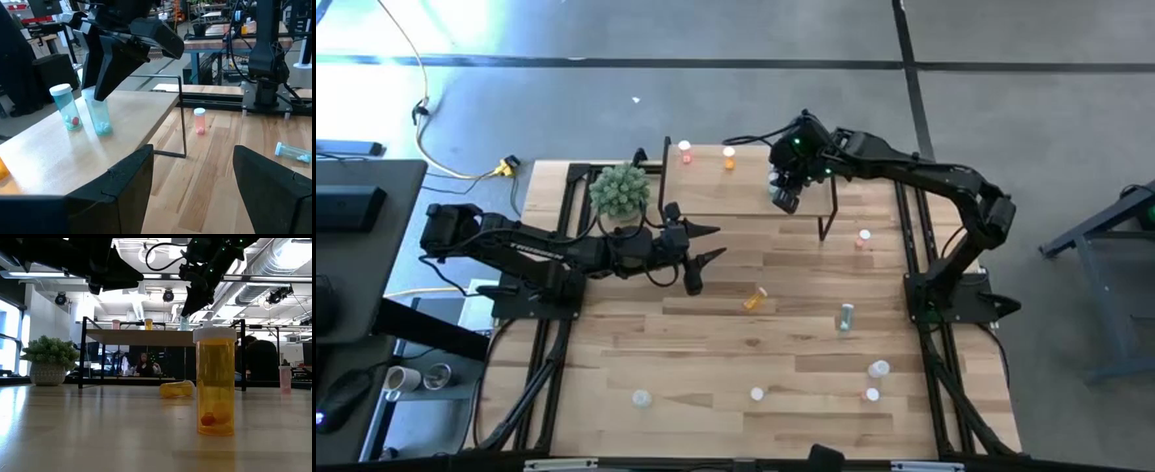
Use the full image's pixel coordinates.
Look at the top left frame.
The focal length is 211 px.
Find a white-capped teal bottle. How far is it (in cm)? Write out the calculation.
Location: (65, 106)
Edges: (58, 84), (78, 128)
Size in pixels = sqrt((78 - 58)**2 + (128 - 84)**2) = 48 px
True size ~ 6.5 cm
Distance from the camera = focal length * true size / size in pixels = 211 * 6.5 / 48 = 28.6 cm
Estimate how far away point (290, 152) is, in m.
0.405
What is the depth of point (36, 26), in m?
3.311
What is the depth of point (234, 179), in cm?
37.9
